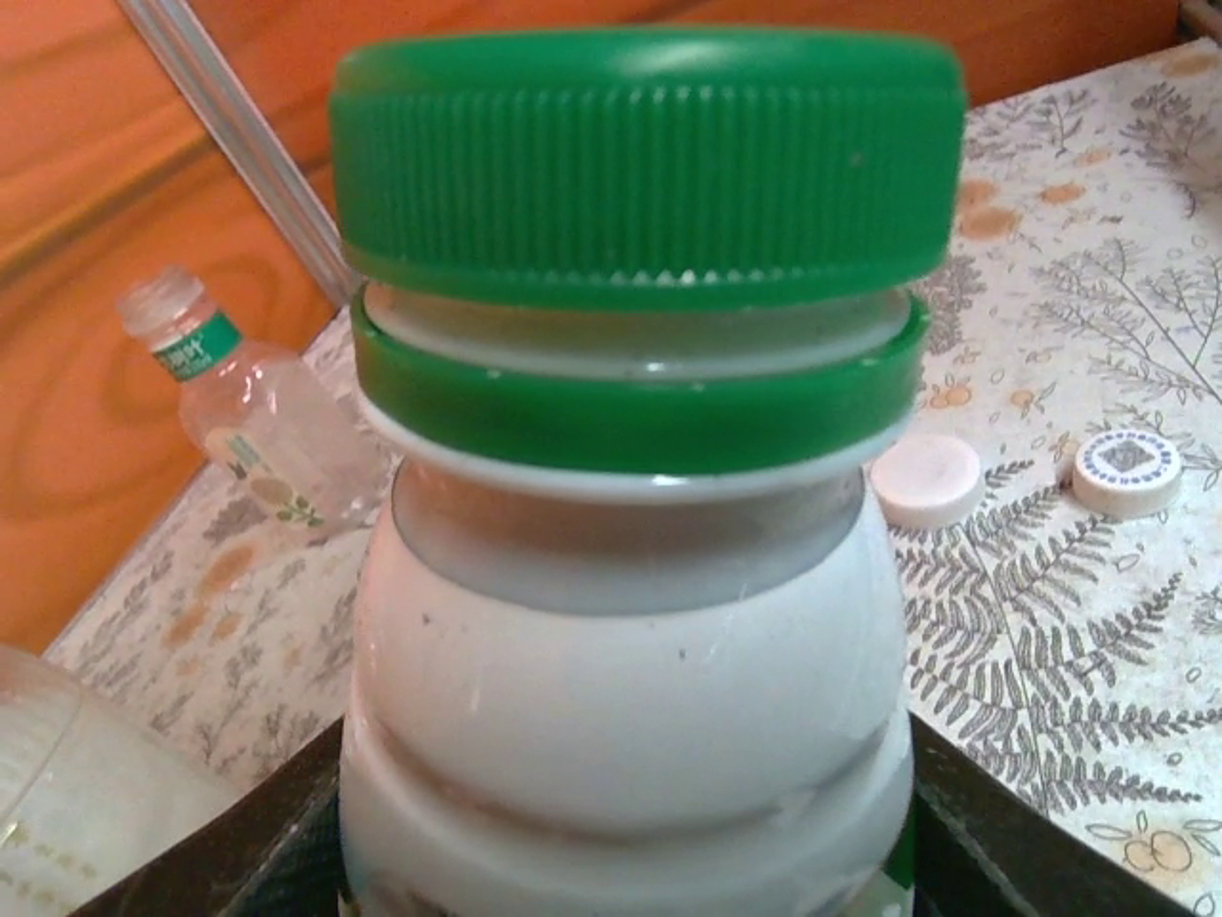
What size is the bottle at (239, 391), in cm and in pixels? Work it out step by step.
True size ~ 16.4 cm
Opposite edges: (135, 287), (364, 517)
Apparent size = sqrt((364 - 135)**2 + (517 - 287)**2) = 325 px
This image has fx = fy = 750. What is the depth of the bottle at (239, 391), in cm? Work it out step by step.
Distance from the camera = focal length * true size / apparent size = 750 * 16.4 / 325 = 37.8 cm
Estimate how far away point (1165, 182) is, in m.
0.357
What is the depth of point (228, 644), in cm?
39.4
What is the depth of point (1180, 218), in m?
0.333
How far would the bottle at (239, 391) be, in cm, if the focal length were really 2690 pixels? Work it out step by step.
Distance from the camera = focal length * true size / apparent size = 2690 * 16.4 / 325 = 135.7 cm
